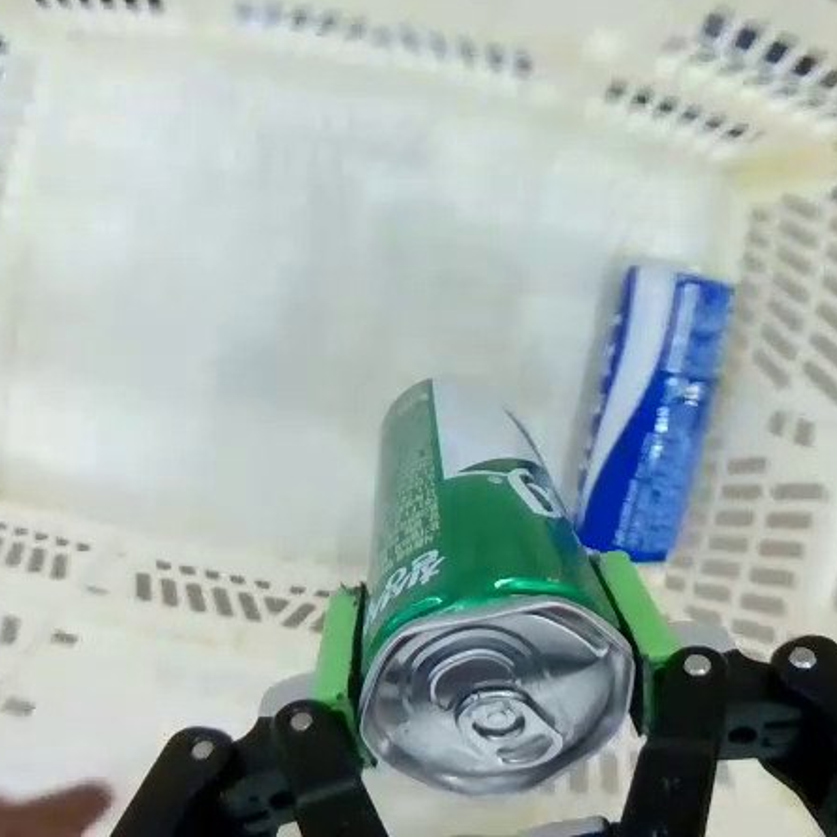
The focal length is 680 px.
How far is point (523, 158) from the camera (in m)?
0.306
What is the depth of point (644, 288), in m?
0.286
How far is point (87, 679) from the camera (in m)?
0.187
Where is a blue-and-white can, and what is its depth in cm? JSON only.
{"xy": [655, 414], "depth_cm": 28.5}
